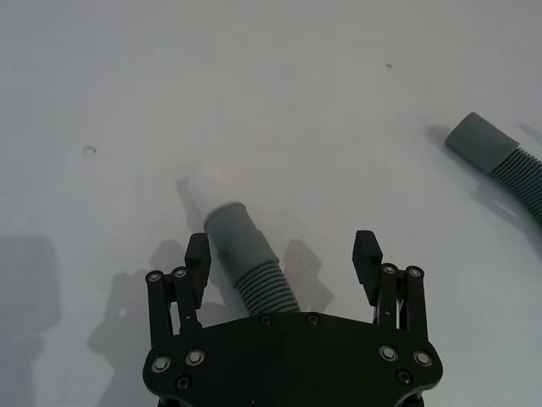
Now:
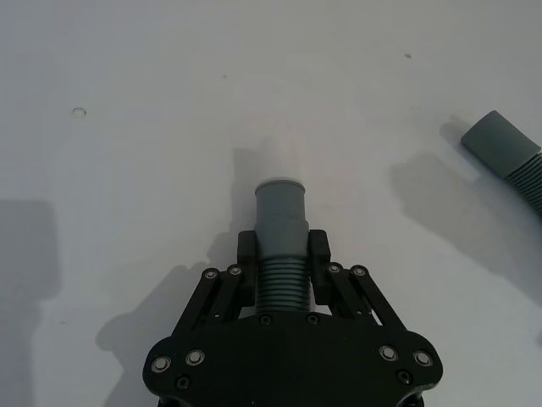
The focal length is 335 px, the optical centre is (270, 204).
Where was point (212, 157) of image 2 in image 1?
[214, 181]
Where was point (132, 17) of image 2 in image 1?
[129, 58]
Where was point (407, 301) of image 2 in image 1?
hidden
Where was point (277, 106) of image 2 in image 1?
[270, 127]
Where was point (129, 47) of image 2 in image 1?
[130, 87]
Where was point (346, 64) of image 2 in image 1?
[331, 81]
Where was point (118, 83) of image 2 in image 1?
[123, 121]
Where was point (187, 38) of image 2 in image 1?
[181, 73]
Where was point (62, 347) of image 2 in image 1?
[95, 368]
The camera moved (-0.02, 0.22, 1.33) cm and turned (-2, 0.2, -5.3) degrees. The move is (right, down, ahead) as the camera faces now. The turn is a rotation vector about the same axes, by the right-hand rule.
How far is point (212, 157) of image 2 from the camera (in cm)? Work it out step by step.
Match in image 1: (214, 181)
Lens distortion: small
With the camera's turn undone = (214, 181) rotated by (2, -0.2, 5.3) degrees = (216, 164)
Parallax in y = 164 - 157 = 7 px, too small to triangulate
Depth ≈ 17.2 cm
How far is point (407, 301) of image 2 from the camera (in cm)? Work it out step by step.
Match in image 1: hidden, so can't triangulate
Depth ≈ 16.9 cm
